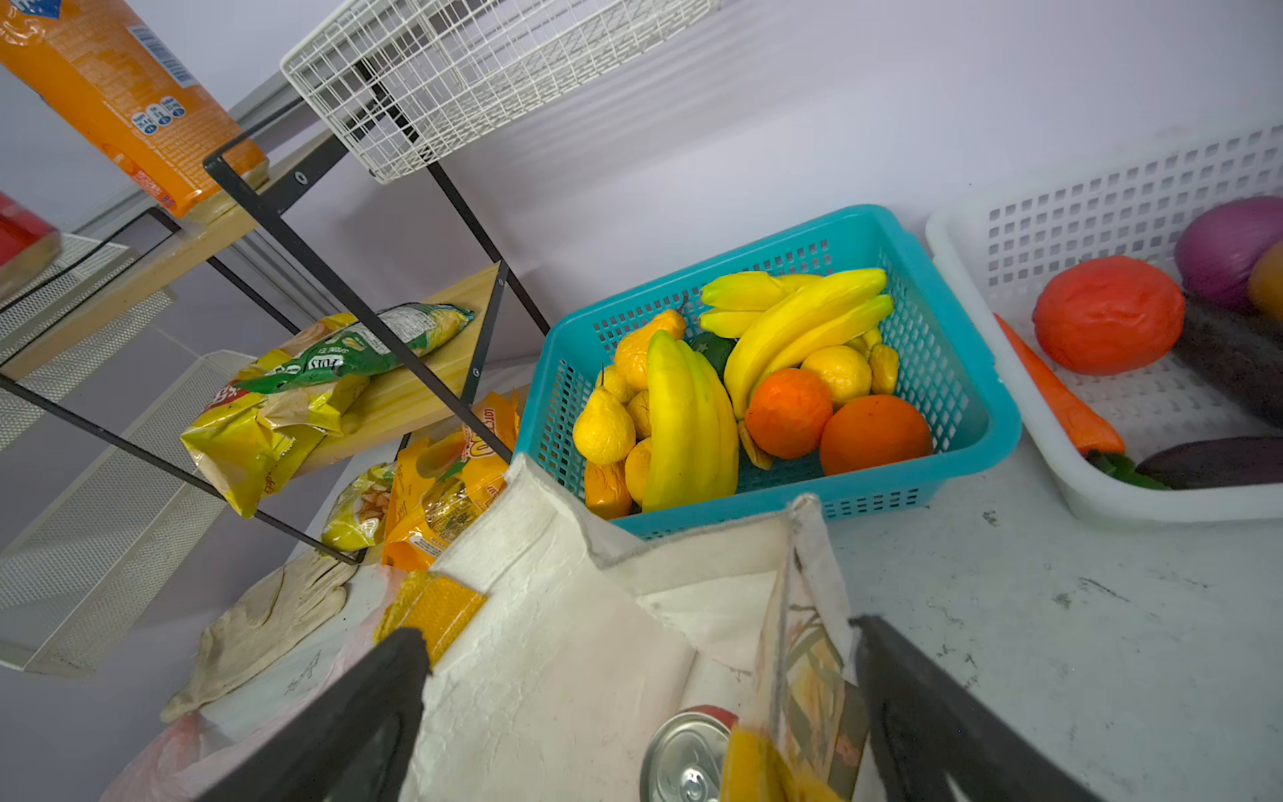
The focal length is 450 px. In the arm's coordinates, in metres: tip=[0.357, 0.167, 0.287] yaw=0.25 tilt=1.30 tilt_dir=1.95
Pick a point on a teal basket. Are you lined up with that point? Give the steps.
Teal basket: at (951, 382)
Going straight down, the gripper lands: below the picture
Offset right in the picture ≈ 0.149 m
Offset up in the picture ≈ 0.179 m
Picture right, in the arm's axes = (cos(yaw), sin(yaw)) = (cos(0.25), sin(0.25)) = (0.969, 0.247)
Picture up, in the arm's axes = (-sin(yaw), cos(yaw)) = (-0.247, 0.969)
Move = offset right × picture right + offset up × picture up = 0.149 × (0.969, 0.247) + 0.179 × (-0.247, 0.969) = (0.100, 0.210) m
Target = tip + move = (0.357, 0.167) + (0.100, 0.210) = (0.457, 0.377) m
Distance to move = √(0.100² + 0.210²) = 0.233 m
Lined up (within 0.02 m)? 0.233 ≥ 0.02, so no
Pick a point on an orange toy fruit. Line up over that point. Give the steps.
Orange toy fruit: at (790, 408)
Going straight down, the gripper lands: below the picture
Offset right in the picture ≈ 0.051 m
Offset up in the picture ≈ 0.208 m
Picture right, in the arm's axes = (cos(yaw), sin(yaw)) = (cos(0.25), sin(0.25)) = (0.969, 0.247)
Picture up, in the arm's axes = (-sin(yaw), cos(yaw)) = (-0.247, 0.969)
Move = offset right × picture right + offset up × picture up = 0.051 × (0.969, 0.247) + 0.208 × (-0.247, 0.969) = (-0.002, 0.214) m
Target = tip + move = (0.357, 0.167) + (-0.002, 0.214) = (0.355, 0.381) m
Distance to move = √((-0.002)² + 0.214²) = 0.214 m
Lined up before the move (within 0.02 m)? 0.214 ≥ 0.02, so no
